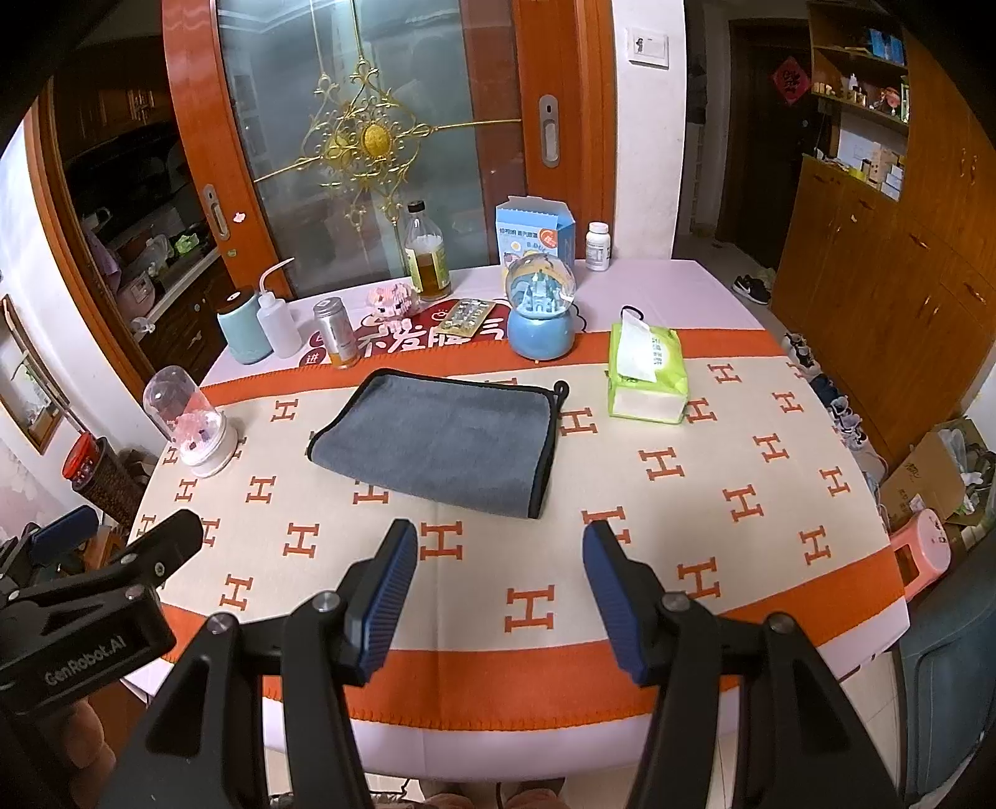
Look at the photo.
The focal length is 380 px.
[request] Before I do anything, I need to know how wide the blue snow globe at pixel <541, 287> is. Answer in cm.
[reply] Looks like 8.5 cm.
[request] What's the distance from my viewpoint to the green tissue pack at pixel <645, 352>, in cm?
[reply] Looks like 45.9 cm.
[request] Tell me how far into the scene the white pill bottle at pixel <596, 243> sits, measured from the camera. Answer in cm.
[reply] That's 69.7 cm.
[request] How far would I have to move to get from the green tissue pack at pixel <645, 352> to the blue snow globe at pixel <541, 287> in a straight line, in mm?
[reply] My estimate is 166 mm.
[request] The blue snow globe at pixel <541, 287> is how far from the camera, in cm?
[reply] It's 49.6 cm away.
